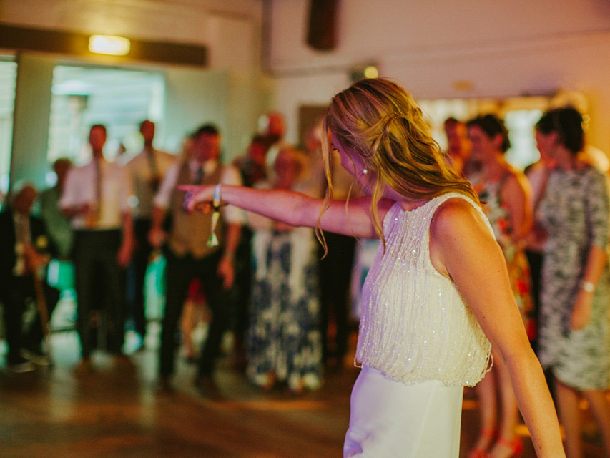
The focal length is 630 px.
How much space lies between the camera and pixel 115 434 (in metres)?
3.31

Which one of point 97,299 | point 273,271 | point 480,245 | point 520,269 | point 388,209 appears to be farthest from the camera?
point 97,299

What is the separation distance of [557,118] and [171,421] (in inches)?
100

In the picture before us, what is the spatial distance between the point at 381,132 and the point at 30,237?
427 centimetres

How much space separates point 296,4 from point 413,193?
20.9ft

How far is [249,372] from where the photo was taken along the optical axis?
430 cm

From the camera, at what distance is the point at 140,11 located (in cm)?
642

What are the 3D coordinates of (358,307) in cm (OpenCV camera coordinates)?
(47, 69, 556)

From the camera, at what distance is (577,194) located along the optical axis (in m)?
2.72

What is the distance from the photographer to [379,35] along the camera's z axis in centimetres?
656

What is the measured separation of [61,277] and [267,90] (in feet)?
10.1

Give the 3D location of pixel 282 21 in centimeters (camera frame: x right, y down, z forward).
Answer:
(-26, -239, 732)

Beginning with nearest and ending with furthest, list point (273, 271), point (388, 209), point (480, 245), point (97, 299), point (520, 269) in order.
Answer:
1. point (480, 245)
2. point (388, 209)
3. point (520, 269)
4. point (273, 271)
5. point (97, 299)

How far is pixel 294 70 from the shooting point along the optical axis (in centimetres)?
727

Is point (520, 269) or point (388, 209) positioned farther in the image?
point (520, 269)

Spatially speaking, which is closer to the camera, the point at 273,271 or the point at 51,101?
the point at 273,271

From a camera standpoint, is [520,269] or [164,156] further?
[164,156]

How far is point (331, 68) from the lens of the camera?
274 inches

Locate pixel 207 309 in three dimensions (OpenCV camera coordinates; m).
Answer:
(-0.86, 0.71, 5.59)

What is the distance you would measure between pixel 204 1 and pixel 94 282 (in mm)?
3386

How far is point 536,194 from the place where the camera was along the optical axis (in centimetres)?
455

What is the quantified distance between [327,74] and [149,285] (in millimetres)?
3051

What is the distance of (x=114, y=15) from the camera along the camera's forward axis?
6.27m
